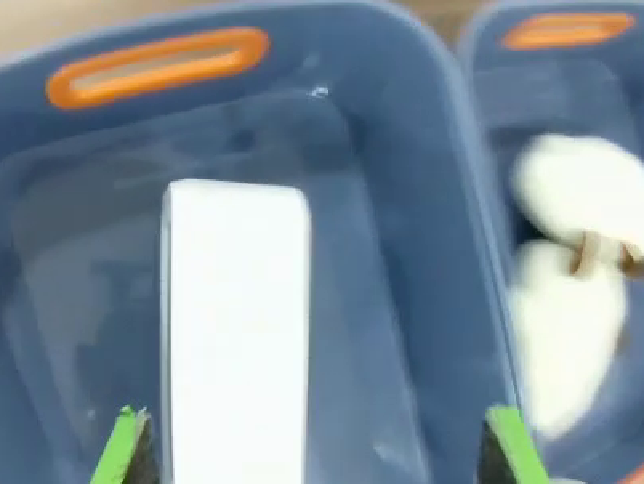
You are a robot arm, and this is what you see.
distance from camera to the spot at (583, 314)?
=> approximately 10.9 inches
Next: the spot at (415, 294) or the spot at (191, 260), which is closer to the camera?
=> the spot at (191, 260)
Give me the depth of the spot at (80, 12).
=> approximately 10.0 inches
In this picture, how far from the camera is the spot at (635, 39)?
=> approximately 11.1 inches
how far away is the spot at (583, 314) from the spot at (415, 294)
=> approximately 3.7 inches
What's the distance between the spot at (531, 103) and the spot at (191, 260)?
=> approximately 9.1 inches
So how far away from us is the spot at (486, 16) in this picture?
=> approximately 8.3 inches
